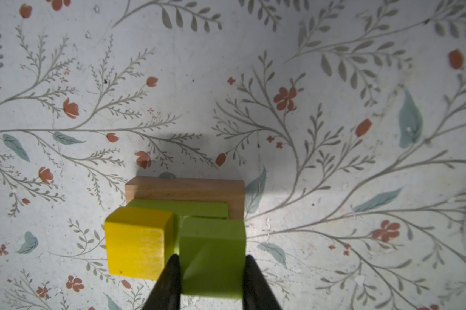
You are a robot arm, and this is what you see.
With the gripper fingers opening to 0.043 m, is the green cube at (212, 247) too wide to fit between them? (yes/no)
No
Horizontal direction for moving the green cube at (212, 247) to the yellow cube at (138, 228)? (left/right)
Left
